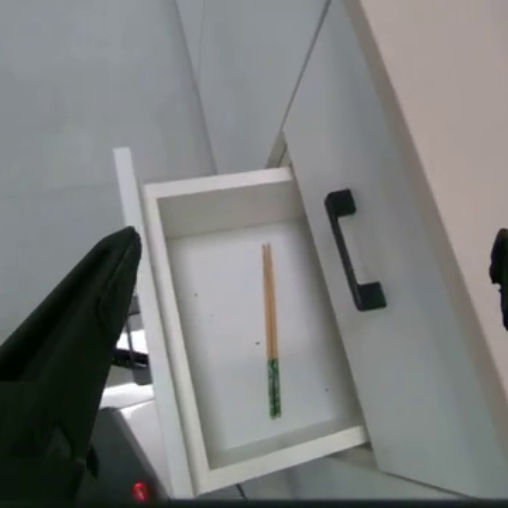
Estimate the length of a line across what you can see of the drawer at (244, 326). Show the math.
Physical size ~ 32.2 cm
Opposite edges: (219, 176), (270, 471)
Size in pixels = sqrt((270 - 219)**2 + (471 - 176)**2) = 299 px
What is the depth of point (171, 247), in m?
0.64
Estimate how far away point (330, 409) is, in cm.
61.2
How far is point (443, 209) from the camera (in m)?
0.25
